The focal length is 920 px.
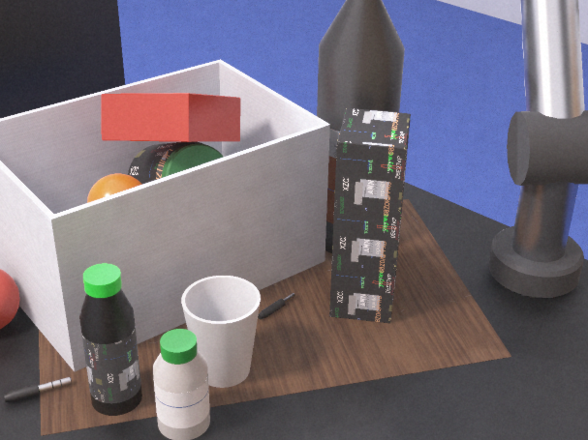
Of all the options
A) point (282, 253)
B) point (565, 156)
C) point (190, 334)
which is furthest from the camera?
point (282, 253)

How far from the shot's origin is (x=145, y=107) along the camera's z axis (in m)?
0.91

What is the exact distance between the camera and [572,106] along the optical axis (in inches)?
35.49

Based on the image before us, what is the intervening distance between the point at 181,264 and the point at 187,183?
88 mm

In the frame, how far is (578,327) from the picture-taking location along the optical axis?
3.061 feet

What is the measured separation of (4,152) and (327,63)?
0.34m

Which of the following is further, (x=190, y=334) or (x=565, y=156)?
(x=565, y=156)

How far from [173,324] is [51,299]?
0.13m

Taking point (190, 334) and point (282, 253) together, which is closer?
point (190, 334)

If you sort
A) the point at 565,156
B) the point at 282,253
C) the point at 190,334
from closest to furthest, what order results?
1. the point at 190,334
2. the point at 565,156
3. the point at 282,253

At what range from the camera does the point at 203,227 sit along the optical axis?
889 mm

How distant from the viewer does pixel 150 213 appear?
2.759 feet

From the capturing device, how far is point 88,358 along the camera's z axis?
796mm

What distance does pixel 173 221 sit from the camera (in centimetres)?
86.3

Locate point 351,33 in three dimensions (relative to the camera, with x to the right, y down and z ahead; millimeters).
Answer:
(56, -184, 905)

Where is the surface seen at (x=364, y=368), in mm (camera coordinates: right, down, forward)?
(67, 142, 877)

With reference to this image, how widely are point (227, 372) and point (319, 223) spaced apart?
21.9 centimetres

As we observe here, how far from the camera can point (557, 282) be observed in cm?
95.9

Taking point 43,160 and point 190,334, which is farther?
point 43,160

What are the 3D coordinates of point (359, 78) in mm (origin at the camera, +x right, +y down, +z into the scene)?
(65, -140, 914)

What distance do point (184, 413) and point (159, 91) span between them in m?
0.40

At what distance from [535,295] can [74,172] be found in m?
0.51

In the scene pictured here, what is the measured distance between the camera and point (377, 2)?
0.90 metres
